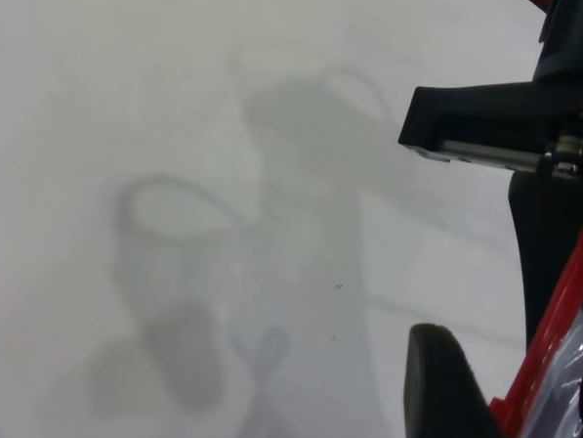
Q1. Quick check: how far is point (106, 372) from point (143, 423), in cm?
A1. 2.3

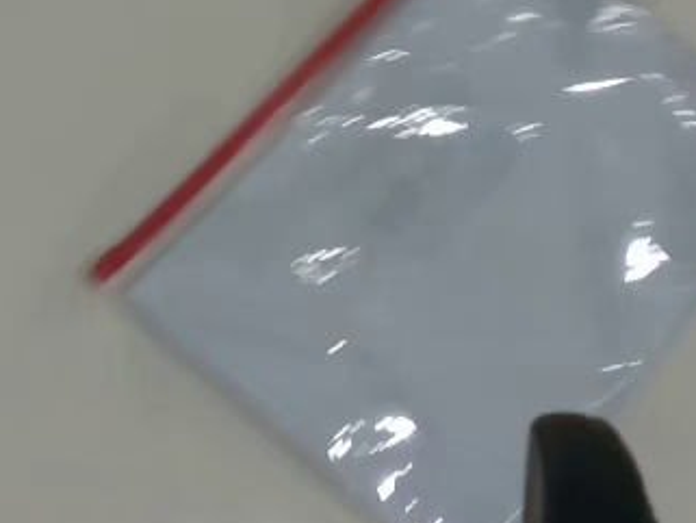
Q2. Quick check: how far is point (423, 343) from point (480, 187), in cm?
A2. 9.0

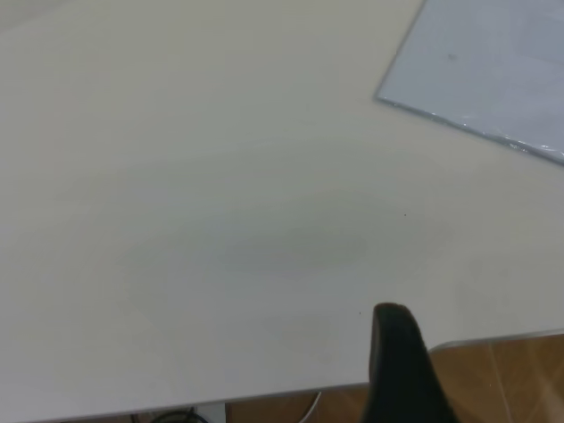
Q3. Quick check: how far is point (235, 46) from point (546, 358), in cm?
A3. 100.9

